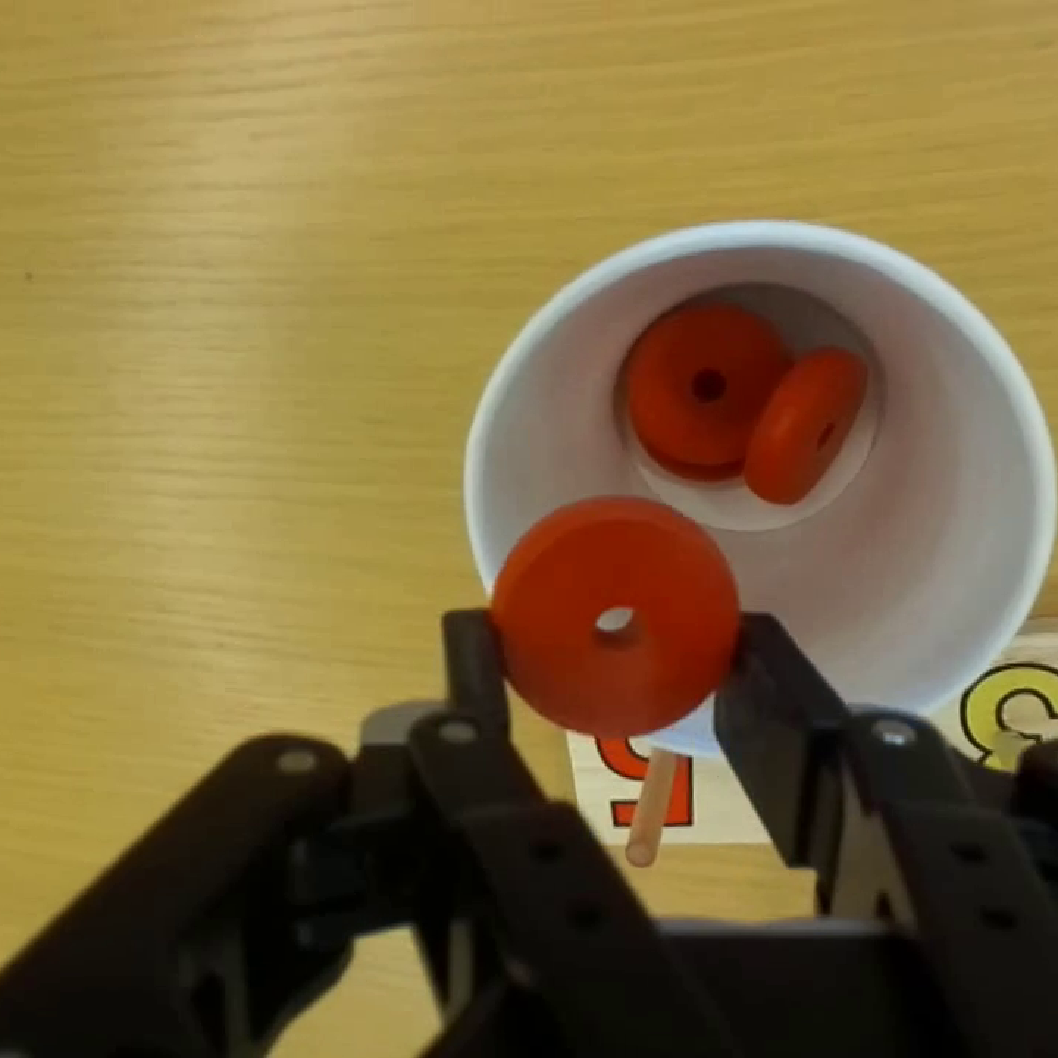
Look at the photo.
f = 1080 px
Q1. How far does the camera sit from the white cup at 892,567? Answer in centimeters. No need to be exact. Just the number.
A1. 21

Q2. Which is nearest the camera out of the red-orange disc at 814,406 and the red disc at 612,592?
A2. red disc

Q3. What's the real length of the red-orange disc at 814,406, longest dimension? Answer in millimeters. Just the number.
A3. 35

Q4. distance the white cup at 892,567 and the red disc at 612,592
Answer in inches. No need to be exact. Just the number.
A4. 3

